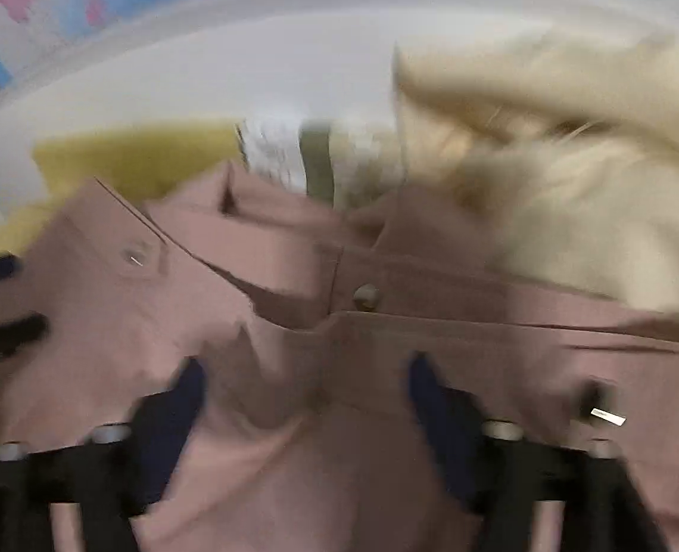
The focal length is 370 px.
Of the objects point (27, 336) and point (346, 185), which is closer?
point (27, 336)

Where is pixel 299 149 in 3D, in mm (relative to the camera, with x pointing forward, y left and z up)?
(253, 28, 90)

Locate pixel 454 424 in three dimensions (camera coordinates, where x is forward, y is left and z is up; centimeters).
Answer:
(8.0, -2.8, -3.5)

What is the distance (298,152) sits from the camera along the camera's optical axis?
0.254 metres

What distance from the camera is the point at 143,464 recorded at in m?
0.063

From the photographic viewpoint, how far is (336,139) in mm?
235

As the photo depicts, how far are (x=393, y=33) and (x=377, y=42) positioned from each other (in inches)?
0.47

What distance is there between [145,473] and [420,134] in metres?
0.192

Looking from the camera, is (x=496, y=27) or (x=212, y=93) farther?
(x=212, y=93)

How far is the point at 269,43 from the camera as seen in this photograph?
0.653 ft

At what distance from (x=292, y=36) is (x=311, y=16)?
2.1 cm

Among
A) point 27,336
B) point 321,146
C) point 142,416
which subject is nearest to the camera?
point 142,416

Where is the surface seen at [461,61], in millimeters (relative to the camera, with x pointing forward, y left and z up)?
(129, -53, 88)

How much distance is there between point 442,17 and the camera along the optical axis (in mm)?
150

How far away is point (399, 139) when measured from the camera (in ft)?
0.694

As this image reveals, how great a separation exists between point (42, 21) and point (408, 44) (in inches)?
14.47

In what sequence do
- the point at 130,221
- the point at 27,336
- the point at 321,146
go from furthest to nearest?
the point at 321,146 > the point at 130,221 > the point at 27,336

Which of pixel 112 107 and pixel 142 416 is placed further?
pixel 112 107

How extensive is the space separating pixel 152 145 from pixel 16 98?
317 mm

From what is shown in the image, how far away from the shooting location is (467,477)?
0.220 ft

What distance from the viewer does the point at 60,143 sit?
36.4 centimetres

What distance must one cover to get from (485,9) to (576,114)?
0.266 ft

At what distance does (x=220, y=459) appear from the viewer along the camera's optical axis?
5.23 inches
